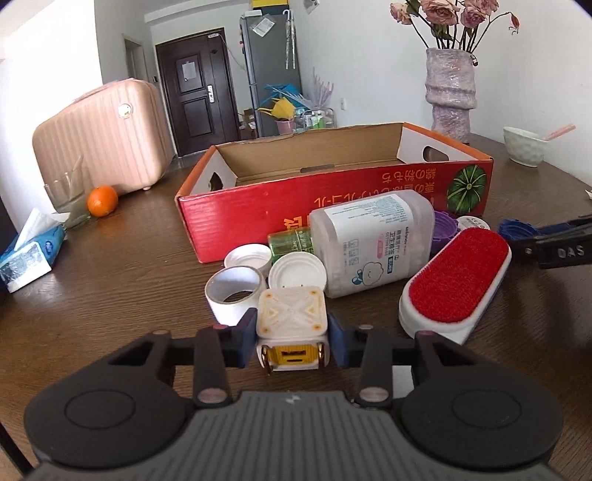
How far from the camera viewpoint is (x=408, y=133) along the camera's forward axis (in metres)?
0.395

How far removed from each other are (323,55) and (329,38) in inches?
8.16

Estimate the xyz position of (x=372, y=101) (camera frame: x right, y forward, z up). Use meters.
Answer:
(0.431, 1.333, 0.807)

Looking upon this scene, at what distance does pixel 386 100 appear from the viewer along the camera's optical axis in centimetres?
119.5

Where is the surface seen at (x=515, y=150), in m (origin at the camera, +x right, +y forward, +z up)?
(0.457, 0.407, 0.200)

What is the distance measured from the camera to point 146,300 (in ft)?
0.712

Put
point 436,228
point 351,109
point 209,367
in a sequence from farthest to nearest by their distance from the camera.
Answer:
point 351,109 > point 436,228 > point 209,367

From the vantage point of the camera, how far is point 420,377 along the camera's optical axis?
0.074 meters

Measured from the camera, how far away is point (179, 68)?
3518mm

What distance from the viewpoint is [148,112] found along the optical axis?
42.2cm

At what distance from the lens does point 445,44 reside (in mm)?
429

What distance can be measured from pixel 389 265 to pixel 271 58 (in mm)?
2998

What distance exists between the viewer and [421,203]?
171mm

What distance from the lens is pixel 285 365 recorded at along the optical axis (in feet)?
0.429

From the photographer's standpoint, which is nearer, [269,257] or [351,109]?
[269,257]

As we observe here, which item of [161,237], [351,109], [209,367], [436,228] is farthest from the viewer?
[351,109]

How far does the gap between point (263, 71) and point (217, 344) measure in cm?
305.1

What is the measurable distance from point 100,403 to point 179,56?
4.929m

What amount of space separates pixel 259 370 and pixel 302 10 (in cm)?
277.2

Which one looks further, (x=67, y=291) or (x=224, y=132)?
(x=224, y=132)

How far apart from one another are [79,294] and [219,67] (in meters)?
4.645

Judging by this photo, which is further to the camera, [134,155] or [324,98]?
[324,98]

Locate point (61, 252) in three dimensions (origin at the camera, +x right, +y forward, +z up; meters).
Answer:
(-0.371, 0.324, -0.009)
